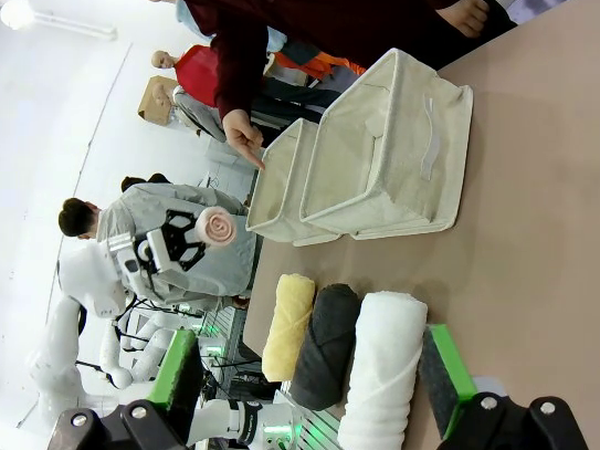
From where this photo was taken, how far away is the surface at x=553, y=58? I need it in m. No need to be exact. 0.39
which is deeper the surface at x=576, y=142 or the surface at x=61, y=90 surface at x=61, y=90
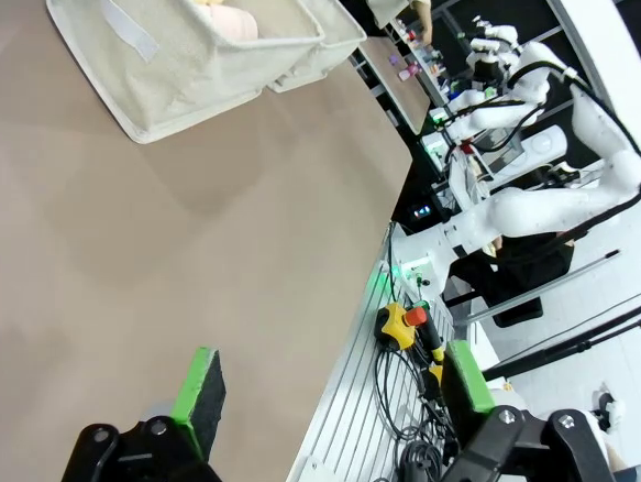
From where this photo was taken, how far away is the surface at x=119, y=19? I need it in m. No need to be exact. 0.28
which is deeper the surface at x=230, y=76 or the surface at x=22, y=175 surface at x=230, y=76
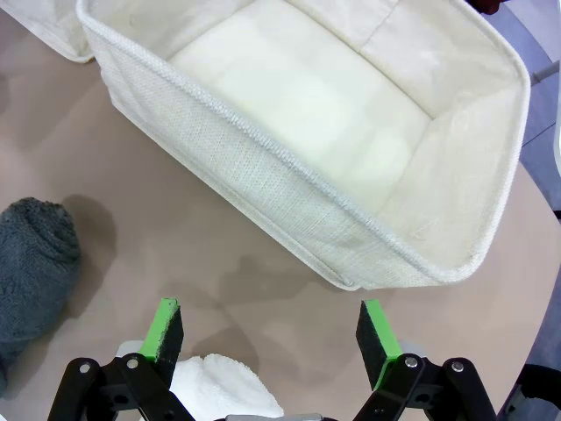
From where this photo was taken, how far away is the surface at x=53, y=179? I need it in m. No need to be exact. 0.22
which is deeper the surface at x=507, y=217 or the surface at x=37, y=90 surface at x=507, y=217
